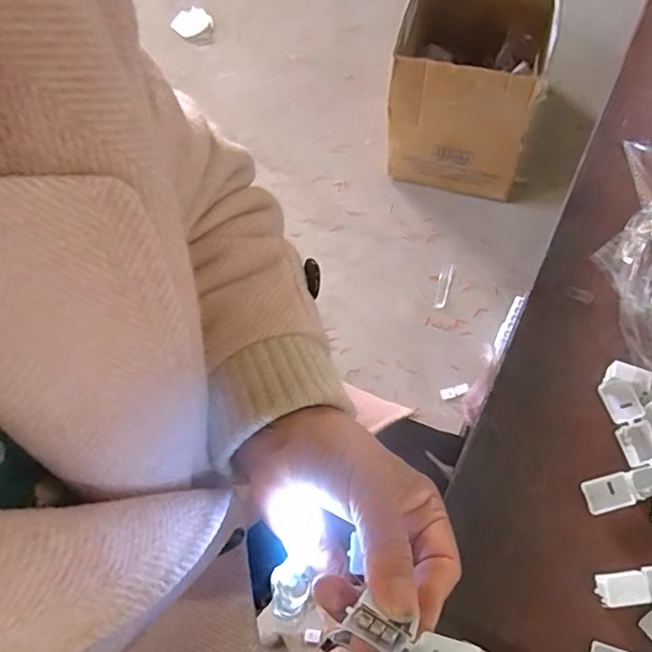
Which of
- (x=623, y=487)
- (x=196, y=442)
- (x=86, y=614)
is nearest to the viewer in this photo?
(x=86, y=614)

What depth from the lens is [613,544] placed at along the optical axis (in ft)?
1.005

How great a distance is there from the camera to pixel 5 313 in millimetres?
190

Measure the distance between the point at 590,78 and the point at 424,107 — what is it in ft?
1.665

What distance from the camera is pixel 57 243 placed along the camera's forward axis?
215mm

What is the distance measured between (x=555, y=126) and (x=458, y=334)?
567 mm

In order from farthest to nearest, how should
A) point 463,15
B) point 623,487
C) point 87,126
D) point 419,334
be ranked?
point 463,15 → point 419,334 → point 623,487 → point 87,126

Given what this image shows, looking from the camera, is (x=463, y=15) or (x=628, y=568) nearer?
(x=628, y=568)

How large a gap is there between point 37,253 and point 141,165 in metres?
0.057

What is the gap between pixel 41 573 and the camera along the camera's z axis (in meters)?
0.185

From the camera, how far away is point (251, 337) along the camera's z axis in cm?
30.7

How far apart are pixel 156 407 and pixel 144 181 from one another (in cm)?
9.3

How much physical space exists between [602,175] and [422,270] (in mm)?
782

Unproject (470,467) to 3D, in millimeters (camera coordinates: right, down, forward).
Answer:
(90, 89, 333)

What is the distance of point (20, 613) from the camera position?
0.180 meters

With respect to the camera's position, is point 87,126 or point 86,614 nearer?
point 86,614

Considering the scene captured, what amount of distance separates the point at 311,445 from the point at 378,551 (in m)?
0.063

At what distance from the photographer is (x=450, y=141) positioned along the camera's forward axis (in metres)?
1.099

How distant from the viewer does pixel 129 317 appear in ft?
0.784

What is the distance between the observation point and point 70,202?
0.220 m

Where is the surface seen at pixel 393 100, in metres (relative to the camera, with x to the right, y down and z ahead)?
(0.135, -0.423, 1.116)

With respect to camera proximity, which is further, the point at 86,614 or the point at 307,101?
the point at 307,101

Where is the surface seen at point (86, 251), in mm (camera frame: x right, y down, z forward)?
(-89, -27, 225)
